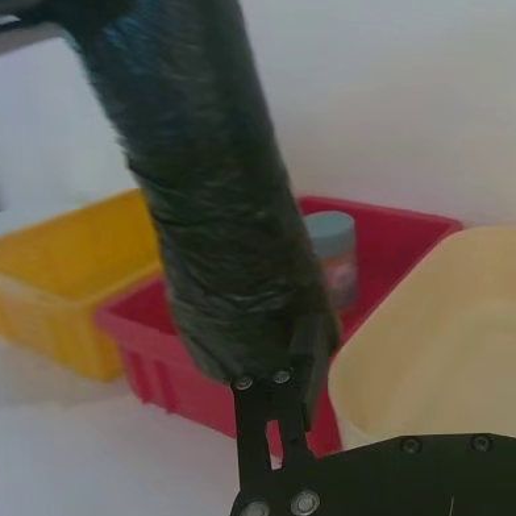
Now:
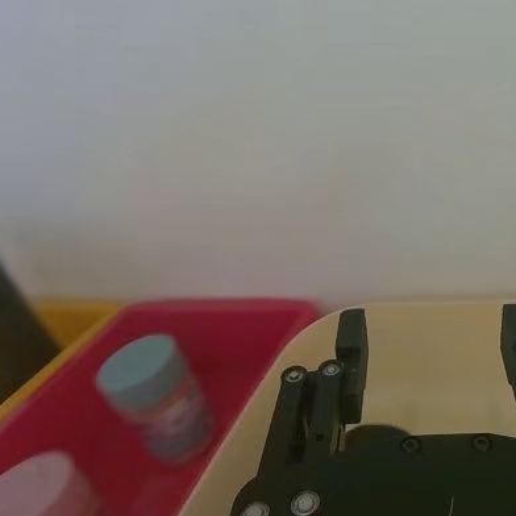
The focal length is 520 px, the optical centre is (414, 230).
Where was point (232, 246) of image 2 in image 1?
[403, 163]
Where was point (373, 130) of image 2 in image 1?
out of view
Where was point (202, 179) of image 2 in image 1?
[400, 102]
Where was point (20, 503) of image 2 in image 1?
hidden
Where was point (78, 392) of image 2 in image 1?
hidden
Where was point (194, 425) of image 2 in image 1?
[349, 289]
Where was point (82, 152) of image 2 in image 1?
[309, 63]
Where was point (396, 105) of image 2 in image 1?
out of view
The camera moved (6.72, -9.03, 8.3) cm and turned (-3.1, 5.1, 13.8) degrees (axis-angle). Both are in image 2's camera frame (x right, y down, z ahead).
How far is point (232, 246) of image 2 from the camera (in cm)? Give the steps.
Match in image 1: (403, 163)
Lens distortion: small
With the camera's turn undone = (403, 163) rotated by (3.1, -5.1, -13.8) degrees = (337, 144)
Shift in x = 337 − 232 = 105 px
Pixels from centre = 337 − 414 = -77 px
Depth = (focal length × move right − pixels from centre × move ahead) ÷ shift = (520 × 6.72 − (-77) × 8.3) ÷ 105 = (3494.4 − (-639.1)) ÷ 105 = 4133.5 ÷ 105 = 39.4 cm
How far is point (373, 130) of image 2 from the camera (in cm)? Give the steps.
Match in image 1: out of view, so can't triangulate
Depth by eye ≈ 30.2 cm
